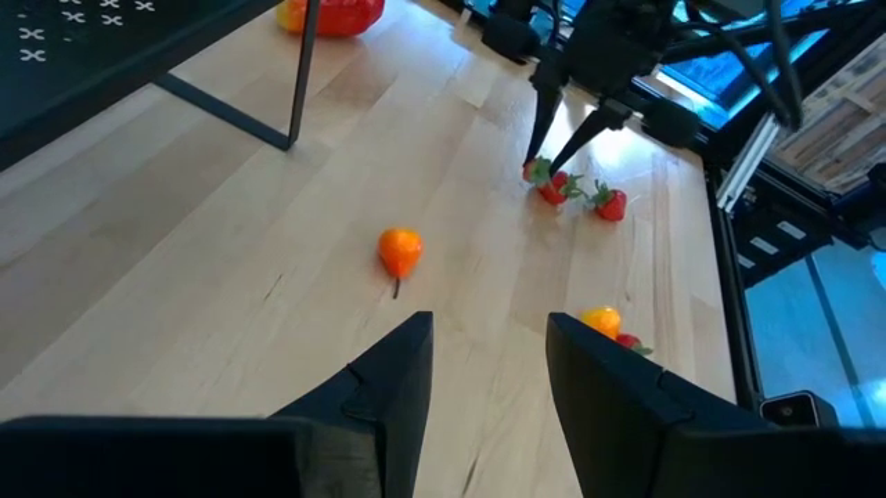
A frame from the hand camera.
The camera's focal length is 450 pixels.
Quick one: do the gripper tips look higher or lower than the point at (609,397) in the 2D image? higher
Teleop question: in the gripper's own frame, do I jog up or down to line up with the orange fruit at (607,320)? down
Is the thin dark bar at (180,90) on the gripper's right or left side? left
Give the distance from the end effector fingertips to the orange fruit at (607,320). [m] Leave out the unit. 0.277
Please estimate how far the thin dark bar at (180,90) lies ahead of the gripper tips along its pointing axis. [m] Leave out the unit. 0.279
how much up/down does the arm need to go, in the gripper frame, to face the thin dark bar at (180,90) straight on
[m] up by 0.057
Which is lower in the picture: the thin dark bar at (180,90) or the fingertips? the fingertips
